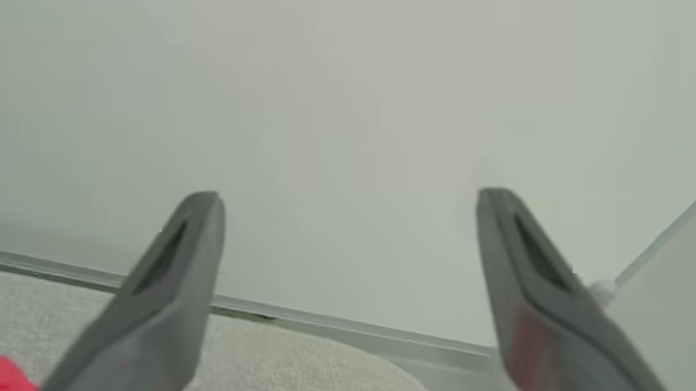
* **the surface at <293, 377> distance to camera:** 340 mm.
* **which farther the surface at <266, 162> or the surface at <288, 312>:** The surface at <288, 312>.
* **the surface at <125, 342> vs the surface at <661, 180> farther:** The surface at <661, 180>.
